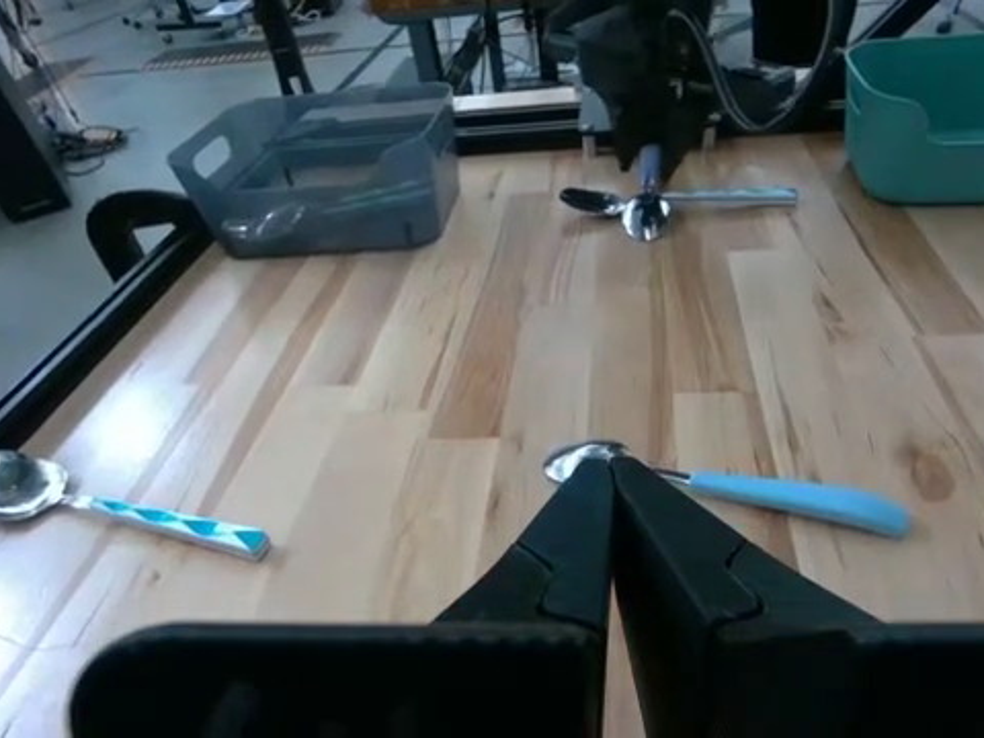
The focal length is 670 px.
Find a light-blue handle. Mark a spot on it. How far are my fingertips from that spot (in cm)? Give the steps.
Where the fingertips would meet: pixel (615, 490), depth ≈ 11.0 cm
Light-blue handle: pixel (833, 503), depth ≈ 27.6 cm
Forward = object depth − fingertip depth = 27.6 − 11.0 = 16.6 cm
Right of the fingertips ≈ 10.7 cm
Down from the fingertips ≈ 3.5 cm
Total distance = √(forward² + right² + down²) = √(16.6² + 10.7² + 3.5²) = 20.1 cm
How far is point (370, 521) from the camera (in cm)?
30.7
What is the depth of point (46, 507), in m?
0.330
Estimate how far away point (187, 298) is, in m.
0.486
